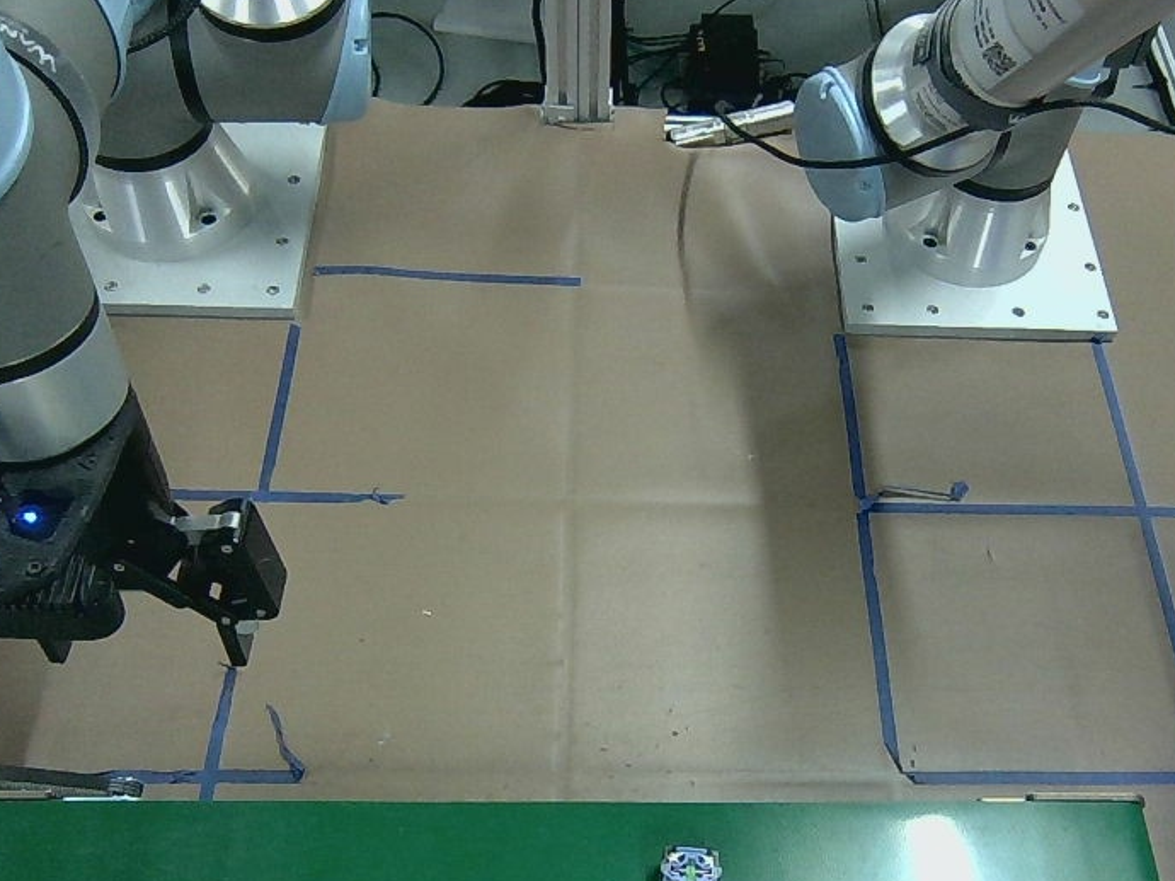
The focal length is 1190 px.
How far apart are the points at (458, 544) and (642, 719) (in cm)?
20.8
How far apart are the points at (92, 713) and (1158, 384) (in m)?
0.93
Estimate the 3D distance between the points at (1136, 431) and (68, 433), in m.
0.87
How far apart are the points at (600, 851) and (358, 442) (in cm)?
43.2
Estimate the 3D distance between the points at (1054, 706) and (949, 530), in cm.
17.0
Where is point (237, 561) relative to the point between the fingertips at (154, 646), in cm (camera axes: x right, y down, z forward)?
6.9, -4.2, -7.2
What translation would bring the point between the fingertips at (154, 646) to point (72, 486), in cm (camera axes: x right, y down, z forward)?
3.4, -6.8, -15.3
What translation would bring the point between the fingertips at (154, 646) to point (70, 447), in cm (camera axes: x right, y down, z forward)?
3.2, -8.4, -15.1
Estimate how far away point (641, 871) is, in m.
0.76
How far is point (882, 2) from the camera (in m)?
2.38
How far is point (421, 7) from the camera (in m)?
2.34
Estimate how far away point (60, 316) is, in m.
0.43
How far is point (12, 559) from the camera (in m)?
0.45
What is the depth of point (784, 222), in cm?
113.5
